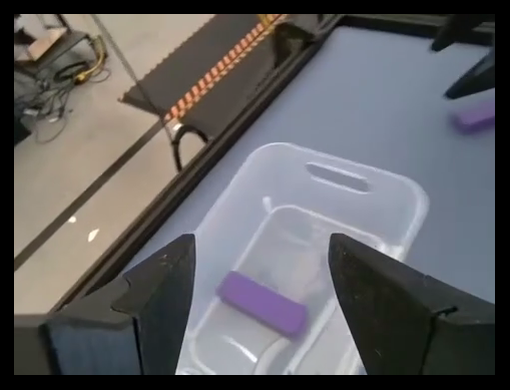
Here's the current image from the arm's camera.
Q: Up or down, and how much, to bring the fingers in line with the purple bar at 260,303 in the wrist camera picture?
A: down 4.7in
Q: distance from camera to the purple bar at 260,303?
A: 10.6in
